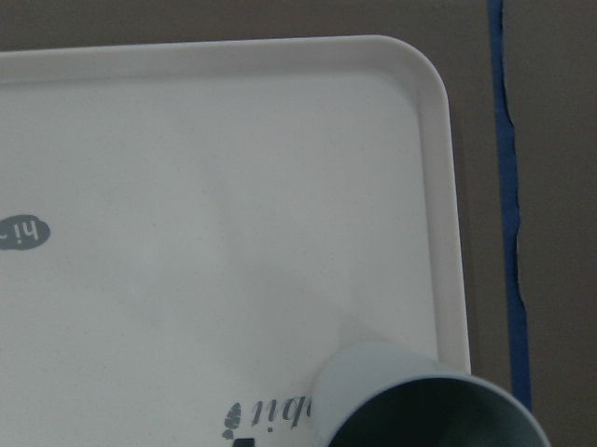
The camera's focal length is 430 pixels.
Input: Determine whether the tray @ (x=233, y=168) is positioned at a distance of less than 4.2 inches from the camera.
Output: No
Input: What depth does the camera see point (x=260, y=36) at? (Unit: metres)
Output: I'd estimate 0.213 metres.
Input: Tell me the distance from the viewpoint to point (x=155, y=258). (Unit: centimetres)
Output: About 20.4 centimetres.
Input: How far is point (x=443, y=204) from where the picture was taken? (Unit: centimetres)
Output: Somewhere near 21.3 centimetres.
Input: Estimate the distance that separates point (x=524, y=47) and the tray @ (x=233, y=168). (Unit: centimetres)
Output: Around 16.2 centimetres, point to point.
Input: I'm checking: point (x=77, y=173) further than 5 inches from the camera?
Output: Yes
